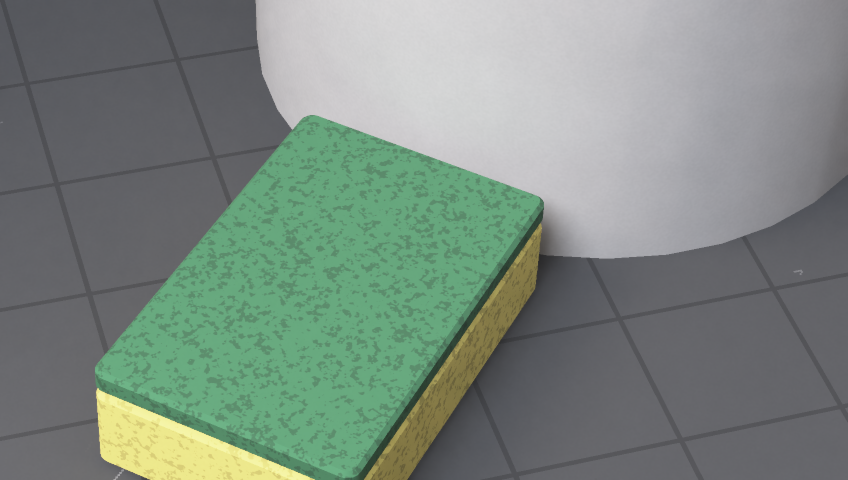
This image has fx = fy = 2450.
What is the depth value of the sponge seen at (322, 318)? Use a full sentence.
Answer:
Looking through the camera, the sponge seen at (322, 318) is about 0.52 meters away.
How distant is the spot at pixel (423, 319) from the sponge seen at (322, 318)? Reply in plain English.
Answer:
Straight-line distance, the sponge seen at (322, 318) to the spot at pixel (423, 319): 0.02 meters.
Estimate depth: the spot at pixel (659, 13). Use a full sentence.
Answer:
The z-distance from the camera to the spot at pixel (659, 13) is 0.53 meters.
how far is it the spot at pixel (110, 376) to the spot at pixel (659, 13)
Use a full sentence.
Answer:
From the spot at pixel (110, 376) to the spot at pixel (659, 13) it is 0.14 meters.
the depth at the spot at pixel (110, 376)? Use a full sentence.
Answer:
The spot at pixel (110, 376) appears at a camera distance of 0.51 meters.
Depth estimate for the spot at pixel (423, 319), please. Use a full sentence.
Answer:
The distance between the camera and the spot at pixel (423, 319) comes out to 0.52 meters.
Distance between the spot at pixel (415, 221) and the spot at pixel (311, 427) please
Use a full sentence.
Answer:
The direct distance between the spot at pixel (415, 221) and the spot at pixel (311, 427) works out to 0.07 meters.
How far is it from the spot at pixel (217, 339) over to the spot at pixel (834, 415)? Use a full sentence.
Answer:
Going straight from the spot at pixel (217, 339) to the spot at pixel (834, 415) covers 0.14 meters.
